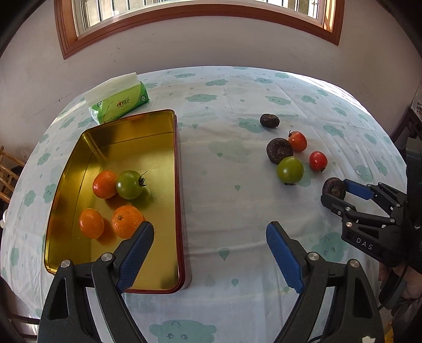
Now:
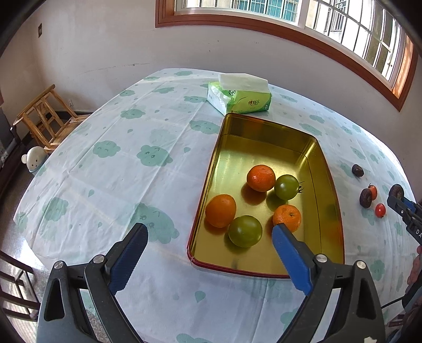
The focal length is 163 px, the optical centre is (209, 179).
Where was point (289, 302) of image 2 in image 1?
[153, 313]
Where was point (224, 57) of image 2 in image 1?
[129, 61]
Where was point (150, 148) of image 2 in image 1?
[49, 187]
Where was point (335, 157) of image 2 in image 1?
[231, 117]
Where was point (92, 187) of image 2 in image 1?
[26, 232]
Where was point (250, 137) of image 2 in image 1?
[114, 141]
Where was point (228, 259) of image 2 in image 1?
hidden
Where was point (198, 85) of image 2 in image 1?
hidden
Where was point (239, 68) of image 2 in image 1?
[146, 65]
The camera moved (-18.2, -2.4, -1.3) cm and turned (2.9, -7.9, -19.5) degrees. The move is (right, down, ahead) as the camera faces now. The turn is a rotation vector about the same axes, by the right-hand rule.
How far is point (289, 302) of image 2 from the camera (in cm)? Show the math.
Match in image 1: (153, 313)
Lens distortion: too large to triangulate
Depth by eye: about 13.5 cm
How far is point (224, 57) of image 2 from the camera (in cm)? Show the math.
Match in image 1: (129, 61)
Lens distortion: too large to triangulate
Depth by eye: about 66.8 cm
